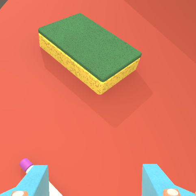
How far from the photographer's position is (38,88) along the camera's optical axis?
226 millimetres

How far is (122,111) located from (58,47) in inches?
4.23

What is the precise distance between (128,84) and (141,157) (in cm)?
9.4

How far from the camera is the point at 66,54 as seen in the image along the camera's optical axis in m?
0.234

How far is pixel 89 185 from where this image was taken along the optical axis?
0.168 metres

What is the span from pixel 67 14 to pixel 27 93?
179 millimetres

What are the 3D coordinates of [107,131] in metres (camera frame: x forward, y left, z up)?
(0.204, -0.009, -0.034)

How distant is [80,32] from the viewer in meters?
0.259

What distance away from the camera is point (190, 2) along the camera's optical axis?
0.444 meters

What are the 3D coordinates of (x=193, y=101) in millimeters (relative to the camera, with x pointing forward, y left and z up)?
(249, -118, -5)

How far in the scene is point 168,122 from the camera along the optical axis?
0.730ft

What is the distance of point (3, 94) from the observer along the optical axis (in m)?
0.214

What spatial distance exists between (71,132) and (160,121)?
99 millimetres

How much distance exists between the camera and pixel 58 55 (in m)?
0.249

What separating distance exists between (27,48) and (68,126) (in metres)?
0.131

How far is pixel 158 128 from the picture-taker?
0.708 feet

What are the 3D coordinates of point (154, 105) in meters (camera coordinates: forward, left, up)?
(0.236, -0.066, -0.009)
